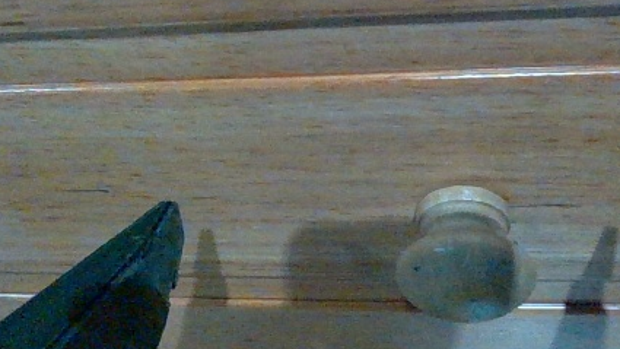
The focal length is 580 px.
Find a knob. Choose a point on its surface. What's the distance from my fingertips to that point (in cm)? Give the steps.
Where the fingertips would meet: pixel (410, 227), depth ≈ 10.2 cm
Knob: pixel (464, 262), depth ≈ 10.7 cm
Ahead = object depth - fingertip depth = 10.7 - 10.2 = 0.5 cm
Right of the fingertips ≈ 1.0 cm
Down from the fingertips ≈ 0.7 cm
Straight-line distance = sqrt(ahead^2 + right^2 + down^2) = sqrt(0.5^2 + 1.0^2 + 0.7^2) = 1.3 cm
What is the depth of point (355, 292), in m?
0.138
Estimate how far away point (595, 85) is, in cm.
9.6
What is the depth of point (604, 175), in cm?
10.9
